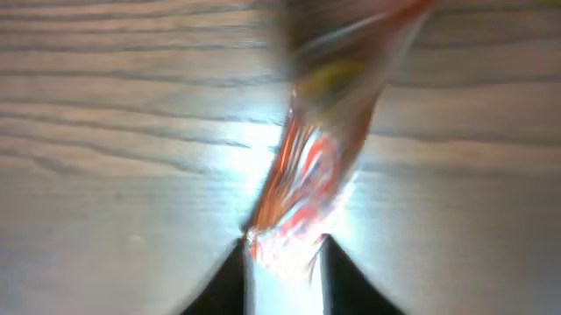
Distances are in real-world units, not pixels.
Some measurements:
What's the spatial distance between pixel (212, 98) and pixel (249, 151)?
Around 0.034 m, point to point.
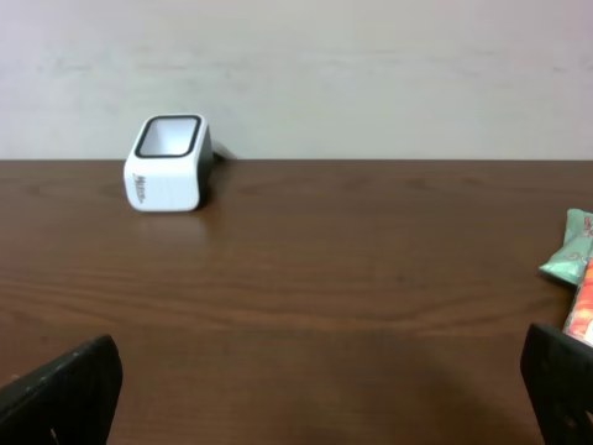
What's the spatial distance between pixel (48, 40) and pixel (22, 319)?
Around 0.417 m, point to point.
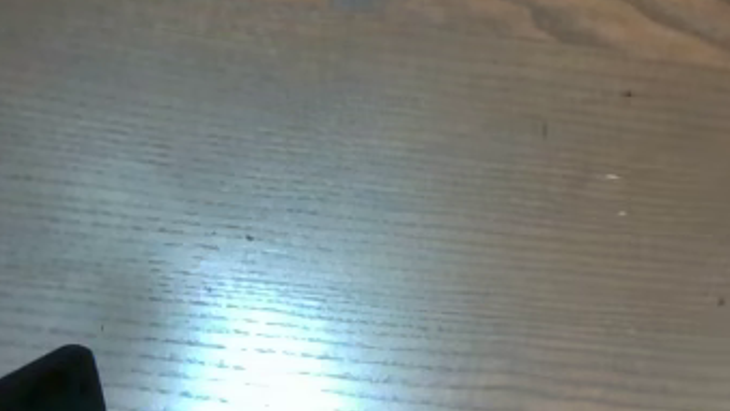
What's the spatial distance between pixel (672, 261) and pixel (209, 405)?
Around 0.209 m, point to point.
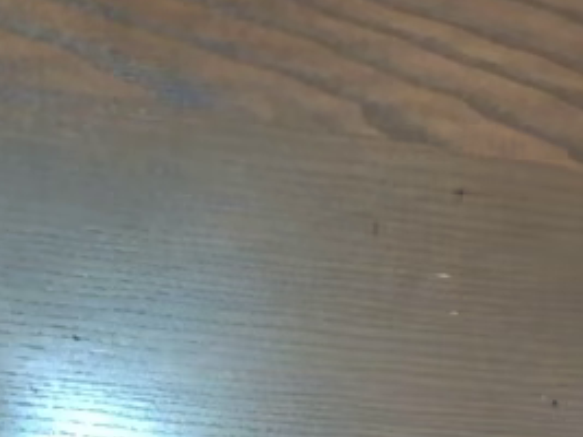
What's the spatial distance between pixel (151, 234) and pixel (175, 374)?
Around 0.059 m, point to point.
